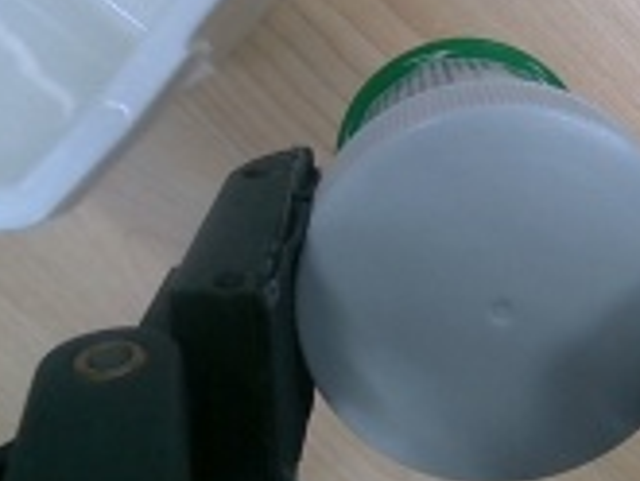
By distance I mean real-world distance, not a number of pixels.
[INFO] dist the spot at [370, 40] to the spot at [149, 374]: 19.6 centimeters
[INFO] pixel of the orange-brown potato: not visible
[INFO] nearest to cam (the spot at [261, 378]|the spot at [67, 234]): the spot at [261, 378]
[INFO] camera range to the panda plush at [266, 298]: panda plush not found
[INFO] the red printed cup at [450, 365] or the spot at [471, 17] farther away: no red printed cup in view
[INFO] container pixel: [498, 288]
